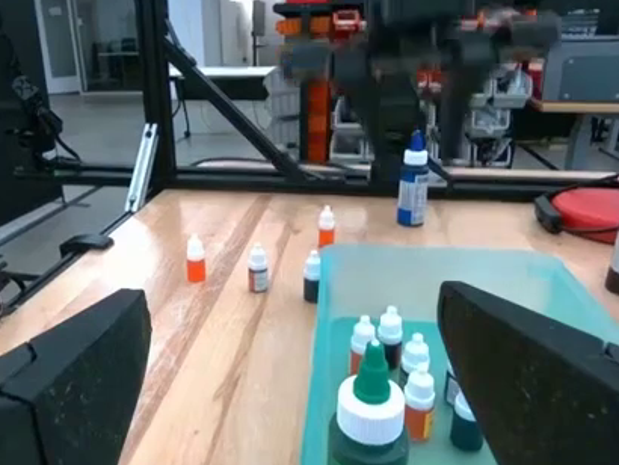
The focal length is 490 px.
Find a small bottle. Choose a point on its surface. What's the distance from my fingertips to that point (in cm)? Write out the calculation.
Where the fingertips would meet: at (294, 300), depth ≈ 10.9 cm
Small bottle: at (420, 387), depth ≈ 28.9 cm
Ahead = object depth - fingertip depth = 28.9 - 10.9 = 18.0 cm
Right of the fingertips ≈ 9.2 cm
Down from the fingertips ≈ 8.2 cm
Total distance = sqrt(ahead^2 + right^2 + down^2) = sqrt(18.0^2 + 9.2^2 + 8.2^2) = 21.8 cm
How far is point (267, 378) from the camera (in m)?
0.359
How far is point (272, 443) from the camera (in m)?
0.301
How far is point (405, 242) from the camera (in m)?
0.577
